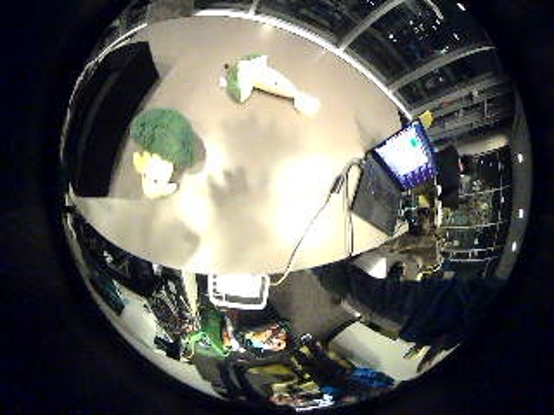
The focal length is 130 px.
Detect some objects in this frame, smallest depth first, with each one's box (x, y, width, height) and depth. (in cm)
- green and white plush toy: [222, 54, 98, 62]; 26.3 cm
- black laptop: [351, 121, 85, 114]; 44.3 cm

